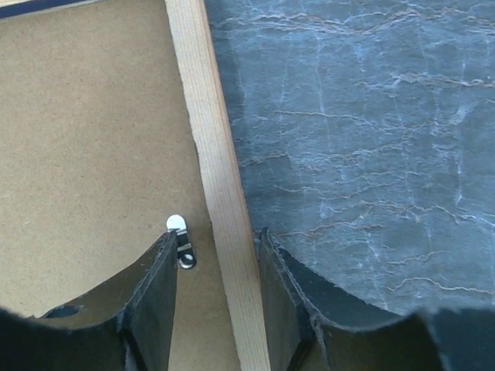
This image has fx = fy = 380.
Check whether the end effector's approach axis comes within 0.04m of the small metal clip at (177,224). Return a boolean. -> true
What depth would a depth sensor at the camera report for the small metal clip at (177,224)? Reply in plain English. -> Around 0.162m.
